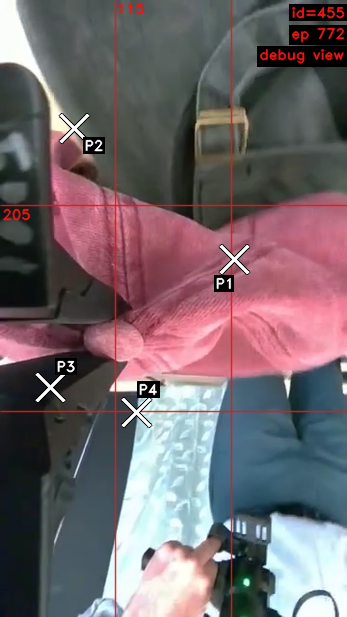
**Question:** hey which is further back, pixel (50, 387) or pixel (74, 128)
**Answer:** pixel (74, 128)

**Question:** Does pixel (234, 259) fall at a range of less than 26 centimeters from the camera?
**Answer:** yes

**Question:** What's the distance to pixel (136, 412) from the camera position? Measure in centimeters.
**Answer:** 228.3 centimeters

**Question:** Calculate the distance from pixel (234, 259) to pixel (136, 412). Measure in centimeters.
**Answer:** 232.3 centimeters

